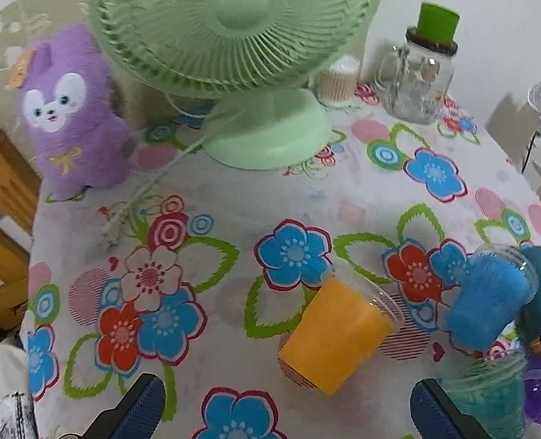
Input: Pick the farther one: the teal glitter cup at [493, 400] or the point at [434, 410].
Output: The teal glitter cup at [493, 400].
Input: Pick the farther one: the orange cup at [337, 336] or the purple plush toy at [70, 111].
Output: The purple plush toy.
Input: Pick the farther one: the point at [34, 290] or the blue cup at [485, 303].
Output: The point at [34, 290].
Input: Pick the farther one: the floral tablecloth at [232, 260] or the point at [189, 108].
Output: The point at [189, 108].
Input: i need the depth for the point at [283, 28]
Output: Around 20.2 centimetres.
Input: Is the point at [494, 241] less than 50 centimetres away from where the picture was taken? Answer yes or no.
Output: Yes.
